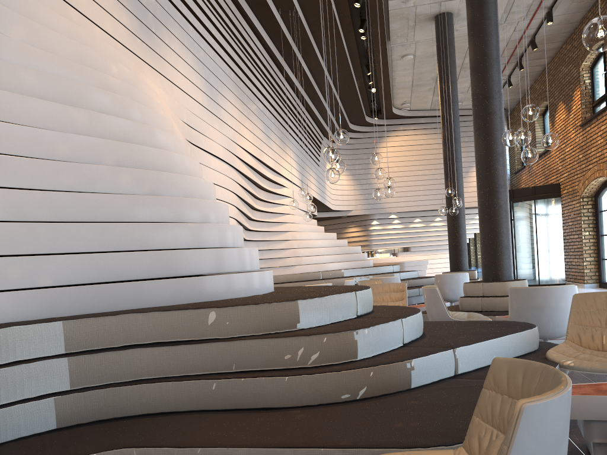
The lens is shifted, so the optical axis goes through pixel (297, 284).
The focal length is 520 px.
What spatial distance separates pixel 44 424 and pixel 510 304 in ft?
12.9

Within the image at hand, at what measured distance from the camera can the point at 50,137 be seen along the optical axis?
299cm

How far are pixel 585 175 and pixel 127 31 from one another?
11.3 m

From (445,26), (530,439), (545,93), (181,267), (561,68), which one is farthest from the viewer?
(545,93)

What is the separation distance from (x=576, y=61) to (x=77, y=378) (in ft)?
44.7

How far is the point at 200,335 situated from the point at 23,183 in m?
1.26

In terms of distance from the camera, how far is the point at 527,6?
1094cm

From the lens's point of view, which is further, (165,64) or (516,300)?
(165,64)

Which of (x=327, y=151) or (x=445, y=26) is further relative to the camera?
(x=445, y=26)

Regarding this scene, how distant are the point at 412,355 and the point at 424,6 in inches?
380

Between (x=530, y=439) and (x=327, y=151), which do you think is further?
(x=327, y=151)

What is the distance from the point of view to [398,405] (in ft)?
8.49

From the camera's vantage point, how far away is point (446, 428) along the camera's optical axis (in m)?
2.19

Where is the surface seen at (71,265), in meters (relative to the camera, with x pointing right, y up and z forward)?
(-1.27, 0.10, 2.93)

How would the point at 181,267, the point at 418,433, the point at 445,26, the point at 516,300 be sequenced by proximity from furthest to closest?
the point at 445,26 → the point at 516,300 → the point at 181,267 → the point at 418,433

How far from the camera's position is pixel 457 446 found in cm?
203

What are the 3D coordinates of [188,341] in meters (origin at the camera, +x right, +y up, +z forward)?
(-0.59, -0.31, 2.83)

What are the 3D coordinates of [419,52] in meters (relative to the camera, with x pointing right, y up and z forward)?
(3.04, 5.77, 13.02)

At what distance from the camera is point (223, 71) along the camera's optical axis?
23.2 feet

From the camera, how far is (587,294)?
3677 mm

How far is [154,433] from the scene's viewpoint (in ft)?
7.95

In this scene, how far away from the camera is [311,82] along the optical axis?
12497 millimetres

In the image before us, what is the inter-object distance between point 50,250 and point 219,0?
587 centimetres
